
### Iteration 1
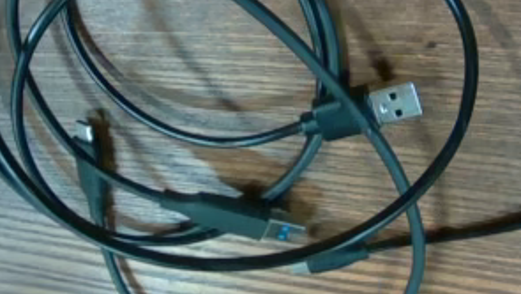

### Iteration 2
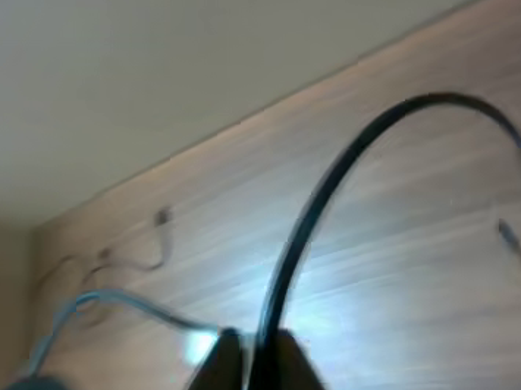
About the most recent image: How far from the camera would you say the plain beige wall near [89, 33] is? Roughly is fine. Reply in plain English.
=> Around 492 mm.
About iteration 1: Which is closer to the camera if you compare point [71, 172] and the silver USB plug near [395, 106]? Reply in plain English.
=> Looks like the silver USB plug near [395, 106].
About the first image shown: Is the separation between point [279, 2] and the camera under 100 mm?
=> no
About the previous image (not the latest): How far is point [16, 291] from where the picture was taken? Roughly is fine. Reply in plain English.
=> It's about 262 mm away.
